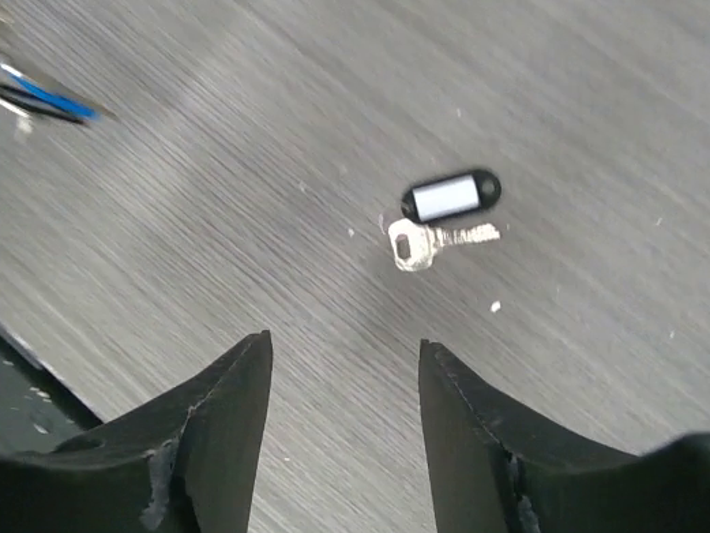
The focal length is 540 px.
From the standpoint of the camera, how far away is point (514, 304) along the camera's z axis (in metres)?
0.258

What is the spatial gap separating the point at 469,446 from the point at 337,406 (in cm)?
19.5

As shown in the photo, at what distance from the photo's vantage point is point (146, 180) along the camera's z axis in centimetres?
28.9

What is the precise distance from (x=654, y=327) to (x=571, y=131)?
0.328 ft

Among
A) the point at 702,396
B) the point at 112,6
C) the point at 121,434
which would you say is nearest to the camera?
the point at 121,434

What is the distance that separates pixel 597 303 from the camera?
252 millimetres

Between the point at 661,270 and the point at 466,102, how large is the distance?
0.121m

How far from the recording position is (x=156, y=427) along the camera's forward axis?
0.082m

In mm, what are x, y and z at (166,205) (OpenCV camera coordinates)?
(-101, -33, 287)

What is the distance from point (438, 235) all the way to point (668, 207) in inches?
4.18

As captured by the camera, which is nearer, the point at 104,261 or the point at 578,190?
the point at 578,190

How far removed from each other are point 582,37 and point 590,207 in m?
0.079

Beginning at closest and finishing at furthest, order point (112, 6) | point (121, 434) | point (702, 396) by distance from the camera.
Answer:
1. point (121, 434)
2. point (702, 396)
3. point (112, 6)

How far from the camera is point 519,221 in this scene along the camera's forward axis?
0.257 m

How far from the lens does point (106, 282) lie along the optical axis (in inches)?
11.57

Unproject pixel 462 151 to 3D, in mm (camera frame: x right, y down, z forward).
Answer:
(52, -55, 261)

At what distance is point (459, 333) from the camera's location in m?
0.263

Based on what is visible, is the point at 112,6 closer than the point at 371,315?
No

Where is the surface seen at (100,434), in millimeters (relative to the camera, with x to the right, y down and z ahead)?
(-39, 26, 80)

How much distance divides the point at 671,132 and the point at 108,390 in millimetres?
316

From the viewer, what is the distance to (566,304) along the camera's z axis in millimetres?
254

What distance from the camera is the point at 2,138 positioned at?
0.303m

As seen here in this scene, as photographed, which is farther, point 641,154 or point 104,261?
point 104,261
